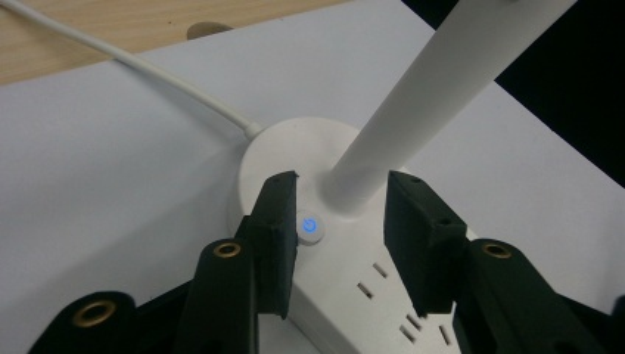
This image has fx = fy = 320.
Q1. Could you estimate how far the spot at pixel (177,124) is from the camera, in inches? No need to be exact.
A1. Looks like 7 inches.

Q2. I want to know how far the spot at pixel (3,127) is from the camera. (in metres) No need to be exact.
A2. 0.14 metres.

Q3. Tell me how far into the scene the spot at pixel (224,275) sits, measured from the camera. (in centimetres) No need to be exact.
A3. It's 6 centimetres away.

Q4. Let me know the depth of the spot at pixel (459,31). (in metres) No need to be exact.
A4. About 0.08 metres.

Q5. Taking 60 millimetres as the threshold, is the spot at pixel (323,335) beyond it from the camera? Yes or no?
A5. yes

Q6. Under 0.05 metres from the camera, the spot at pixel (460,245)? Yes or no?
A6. no

